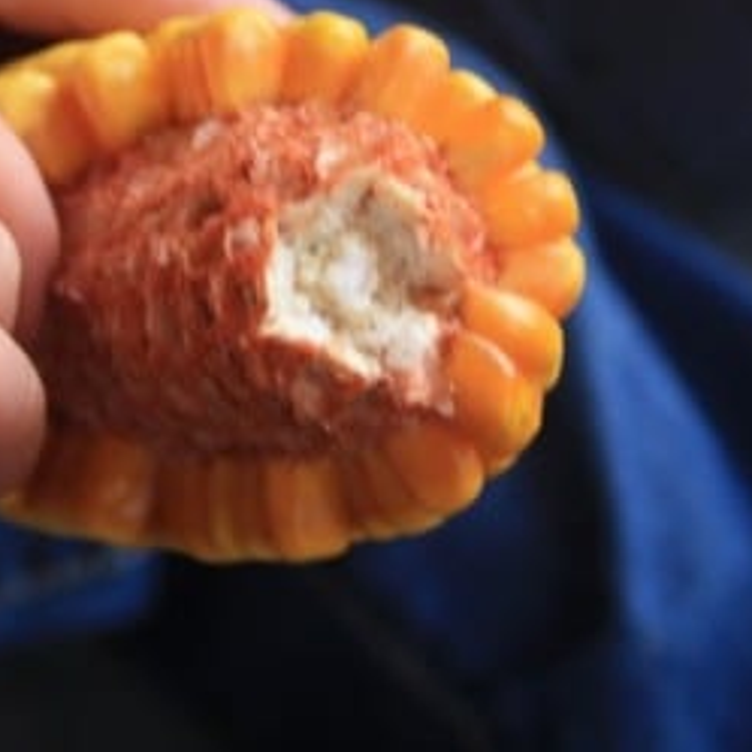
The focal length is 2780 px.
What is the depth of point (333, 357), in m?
0.22
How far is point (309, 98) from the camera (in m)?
0.24
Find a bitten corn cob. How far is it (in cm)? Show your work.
Position in the image: (285, 285)
Edges: (182, 551), (388, 31)
Size in pixels = √((388 - 182)² + (551 - 31)²) = 559 px
True size ≈ 4.8 cm
Distance from the camera = focal length × true size / size in pixels = 2780 × 4.8 / 559 = 23.9 cm
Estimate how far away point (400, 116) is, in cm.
24.1
